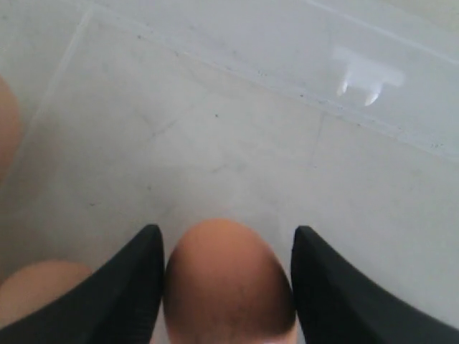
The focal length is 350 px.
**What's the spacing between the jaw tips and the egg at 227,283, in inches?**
0.7in from the fingertips.

